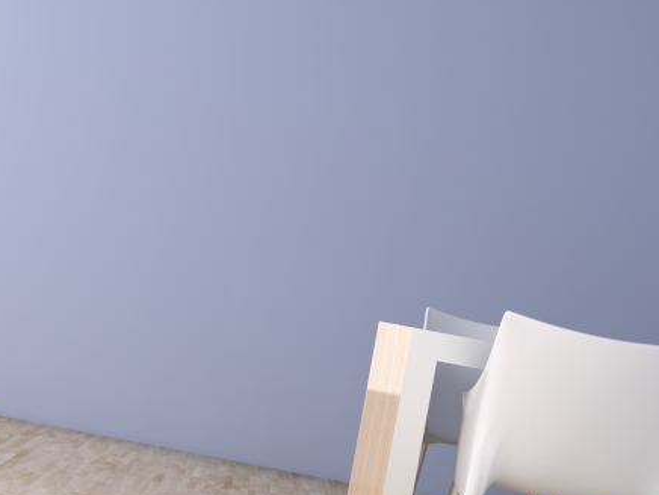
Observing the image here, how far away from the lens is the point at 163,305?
588 cm

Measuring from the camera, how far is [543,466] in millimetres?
2978

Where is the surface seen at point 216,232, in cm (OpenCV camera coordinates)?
(-50, -7, 590)

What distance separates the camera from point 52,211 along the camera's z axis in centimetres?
587

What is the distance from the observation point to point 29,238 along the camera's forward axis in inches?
231

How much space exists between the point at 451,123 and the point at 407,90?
24 centimetres

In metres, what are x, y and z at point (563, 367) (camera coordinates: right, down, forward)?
(0.49, 0.26, 2.93)

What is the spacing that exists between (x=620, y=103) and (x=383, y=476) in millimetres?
3188

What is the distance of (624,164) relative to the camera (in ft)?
19.6

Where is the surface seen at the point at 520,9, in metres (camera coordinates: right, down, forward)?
(0.82, -1.03, 6.00)

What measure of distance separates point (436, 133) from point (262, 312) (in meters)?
1.09

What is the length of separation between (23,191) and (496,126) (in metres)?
2.10

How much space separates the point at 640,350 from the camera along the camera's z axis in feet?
9.60

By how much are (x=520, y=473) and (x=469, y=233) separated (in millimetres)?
3008

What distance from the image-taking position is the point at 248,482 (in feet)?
17.3

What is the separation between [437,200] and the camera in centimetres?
595

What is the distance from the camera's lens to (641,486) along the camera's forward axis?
9.85 ft

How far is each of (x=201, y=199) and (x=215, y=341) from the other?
0.63 meters
